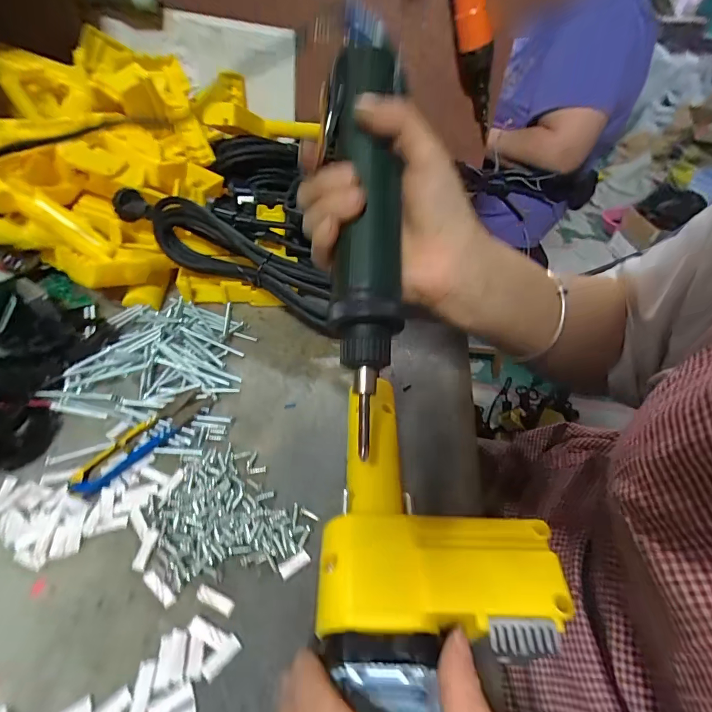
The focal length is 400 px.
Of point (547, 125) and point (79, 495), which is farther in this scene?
point (547, 125)

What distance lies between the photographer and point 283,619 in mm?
210

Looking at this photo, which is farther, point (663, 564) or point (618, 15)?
point (618, 15)

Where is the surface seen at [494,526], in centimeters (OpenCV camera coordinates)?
(7.1, 8.7, 20.4)

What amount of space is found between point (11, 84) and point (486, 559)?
0.602m

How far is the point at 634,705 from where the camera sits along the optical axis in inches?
8.96

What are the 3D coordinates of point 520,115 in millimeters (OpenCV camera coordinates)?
(387, -564, 931)

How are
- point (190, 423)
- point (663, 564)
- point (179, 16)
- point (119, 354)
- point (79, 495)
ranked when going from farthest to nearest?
point (179, 16) → point (119, 354) → point (190, 423) → point (79, 495) → point (663, 564)

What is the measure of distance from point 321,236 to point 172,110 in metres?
0.402

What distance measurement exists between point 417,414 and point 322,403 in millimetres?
78

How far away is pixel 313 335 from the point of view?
384 mm

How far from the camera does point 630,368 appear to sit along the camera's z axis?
12.22 inches

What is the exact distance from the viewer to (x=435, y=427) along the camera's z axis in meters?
0.316

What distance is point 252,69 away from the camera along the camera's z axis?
0.554 metres

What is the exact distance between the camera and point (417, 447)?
0.300 meters

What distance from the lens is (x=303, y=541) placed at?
238 mm

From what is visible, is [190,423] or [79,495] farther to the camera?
[190,423]

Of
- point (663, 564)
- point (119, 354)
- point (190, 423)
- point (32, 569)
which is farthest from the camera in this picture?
point (119, 354)

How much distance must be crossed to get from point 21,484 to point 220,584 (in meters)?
0.150

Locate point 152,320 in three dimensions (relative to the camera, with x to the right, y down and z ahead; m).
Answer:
(-0.190, -0.033, 0.369)

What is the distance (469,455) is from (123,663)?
237 millimetres

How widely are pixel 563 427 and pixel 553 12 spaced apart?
0.858m

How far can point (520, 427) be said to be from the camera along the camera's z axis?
1.079 metres
